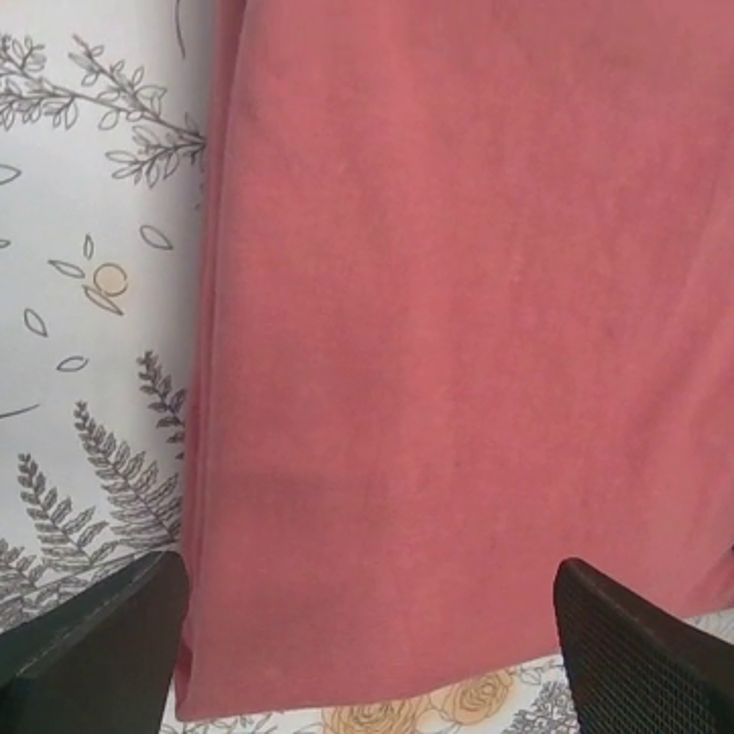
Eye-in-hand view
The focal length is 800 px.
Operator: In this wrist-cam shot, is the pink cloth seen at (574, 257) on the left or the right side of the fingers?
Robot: right
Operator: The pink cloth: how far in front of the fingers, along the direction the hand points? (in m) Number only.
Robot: 0.090
